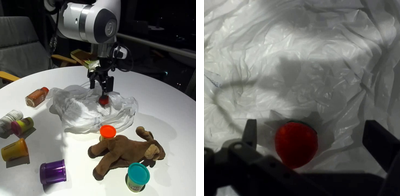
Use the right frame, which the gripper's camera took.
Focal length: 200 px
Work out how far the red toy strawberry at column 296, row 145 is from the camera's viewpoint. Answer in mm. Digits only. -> 199
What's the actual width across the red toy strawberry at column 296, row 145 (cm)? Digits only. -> 4.6
